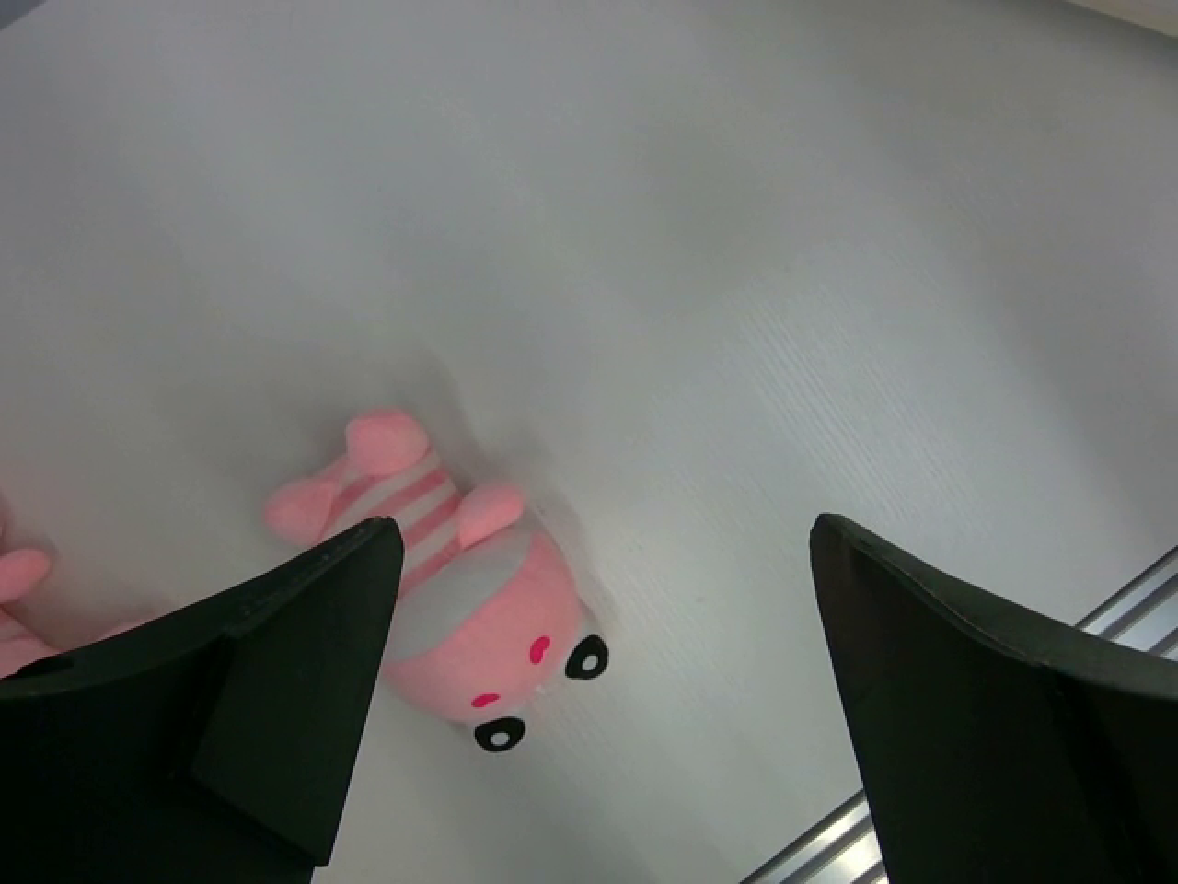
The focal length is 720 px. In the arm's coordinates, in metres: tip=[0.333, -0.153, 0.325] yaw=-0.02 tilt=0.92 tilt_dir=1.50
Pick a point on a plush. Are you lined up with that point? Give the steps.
Plush: at (492, 621)
Spot straight below the gripper: (580, 496)
Offset right in the picture ≈ -0.047 m
Offset up in the picture ≈ -0.062 m
Picture right, in the arm's axes = (cos(yaw), sin(yaw)) = (cos(-0.02), sin(-0.02)) = (1.000, -0.020)
Picture up, in the arm's axes = (-sin(yaw), cos(yaw)) = (0.020, 1.000)
Move = offset right × picture right + offset up × picture up = -0.047 × (1.000, -0.020) + (-0.062) × (0.020, 1.000) = (-0.048, -0.061) m
New position = tip + move = (0.333, -0.153) + (-0.048, -0.061) = (0.285, -0.214) m
Length of the move = √((-0.048)² + (-0.061)²) = 0.078 m
Lined up (within 0.02 m)? 0.078 ≥ 0.02, so no
